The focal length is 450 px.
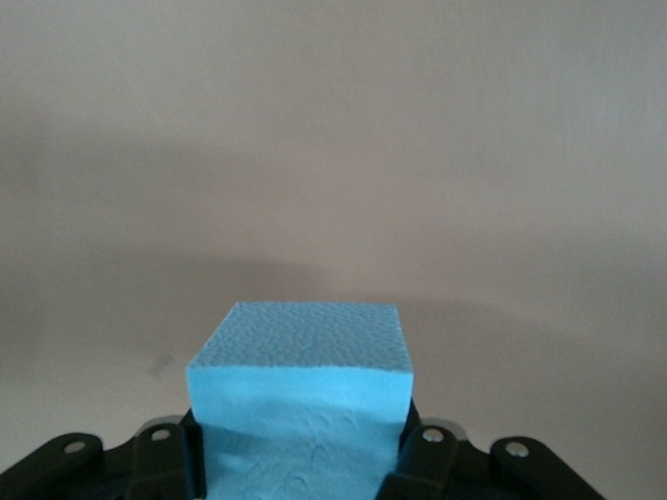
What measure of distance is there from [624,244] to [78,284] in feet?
1.003

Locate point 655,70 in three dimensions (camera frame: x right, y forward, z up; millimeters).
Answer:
(157, 216, 87)

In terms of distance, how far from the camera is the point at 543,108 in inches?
8.78

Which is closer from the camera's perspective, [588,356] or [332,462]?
[332,462]

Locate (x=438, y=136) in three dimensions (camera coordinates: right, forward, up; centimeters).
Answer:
(5.4, 22.9, 5.8)

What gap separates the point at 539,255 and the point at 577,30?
0.369 feet

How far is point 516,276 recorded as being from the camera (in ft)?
0.810

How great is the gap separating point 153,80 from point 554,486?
23.8 centimetres

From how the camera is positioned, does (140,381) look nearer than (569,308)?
No

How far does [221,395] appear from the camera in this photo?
0.120 metres

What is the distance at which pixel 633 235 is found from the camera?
0.238 m

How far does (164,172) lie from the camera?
24.3 cm

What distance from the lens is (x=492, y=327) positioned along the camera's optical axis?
256 millimetres

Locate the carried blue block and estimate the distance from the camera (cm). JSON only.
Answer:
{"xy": [298, 395], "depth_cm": 11.9}

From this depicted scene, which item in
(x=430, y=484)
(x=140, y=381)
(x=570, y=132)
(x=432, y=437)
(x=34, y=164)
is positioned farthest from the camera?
(x=140, y=381)

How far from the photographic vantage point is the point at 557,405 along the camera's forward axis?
0.875ft

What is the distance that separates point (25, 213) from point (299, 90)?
169mm

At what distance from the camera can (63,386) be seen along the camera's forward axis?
0.282 m
